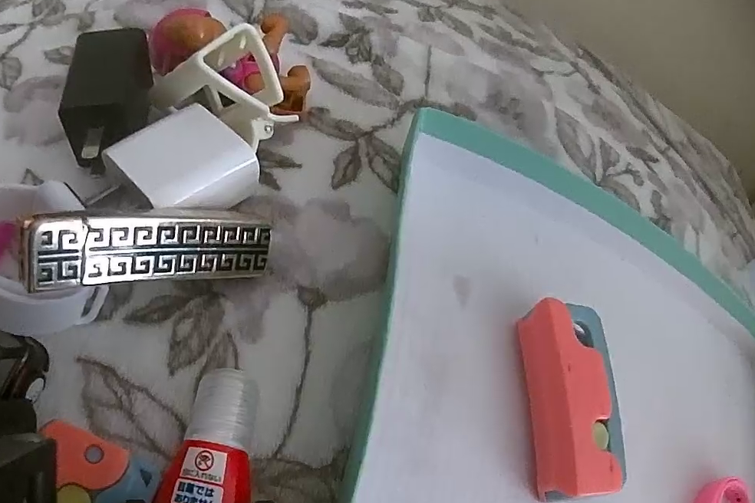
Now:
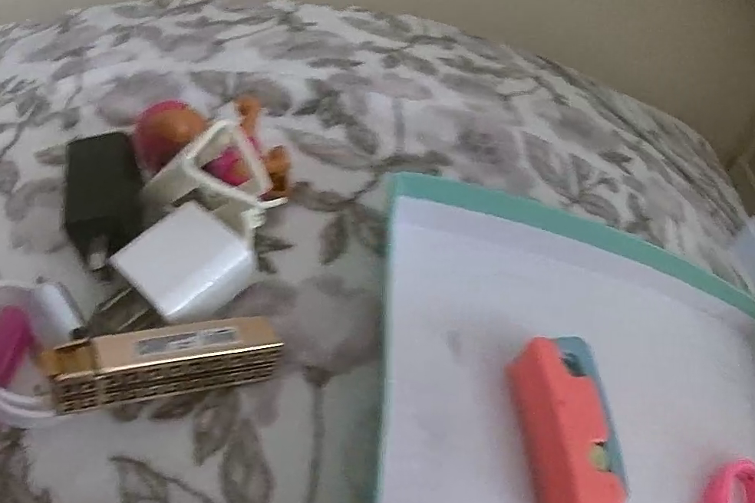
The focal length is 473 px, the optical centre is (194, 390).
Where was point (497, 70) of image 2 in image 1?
[534, 47]
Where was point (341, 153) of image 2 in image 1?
[364, 87]
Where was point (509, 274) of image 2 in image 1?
[525, 235]
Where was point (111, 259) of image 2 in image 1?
[106, 151]
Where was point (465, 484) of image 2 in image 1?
[458, 438]
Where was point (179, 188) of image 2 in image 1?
[189, 84]
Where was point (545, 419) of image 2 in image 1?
[550, 383]
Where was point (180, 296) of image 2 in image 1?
[174, 192]
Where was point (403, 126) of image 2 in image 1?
[433, 74]
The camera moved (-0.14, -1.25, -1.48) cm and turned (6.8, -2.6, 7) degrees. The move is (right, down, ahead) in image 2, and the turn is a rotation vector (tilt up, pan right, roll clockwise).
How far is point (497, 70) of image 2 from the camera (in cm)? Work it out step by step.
In image 1: (534, 47)
Lens distortion: too large to triangulate
Depth by eye ≈ 24.0 cm
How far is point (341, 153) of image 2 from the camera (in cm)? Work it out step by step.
In image 1: (364, 87)
Lens distortion: too large to triangulate
Depth by eye ≈ 21.3 cm
